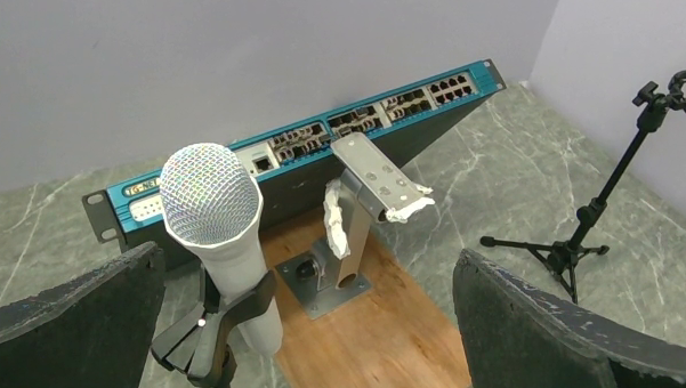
The real-world distance between the point at (583, 341) and the point at (509, 111) is approximately 1.027 metres.
Depth-wise, of the point at (546, 2) and the point at (583, 341), the nearer is the point at (583, 341).
Along the camera's viewing axis, the point at (548, 5) is 1.020 metres out.
The depth at the point at (635, 179) is 0.914 metres.
Measured from the camera, the farther of the point at (509, 111) and the point at (166, 385) is the point at (509, 111).
The depth of the point at (315, 293) is 0.658 metres.
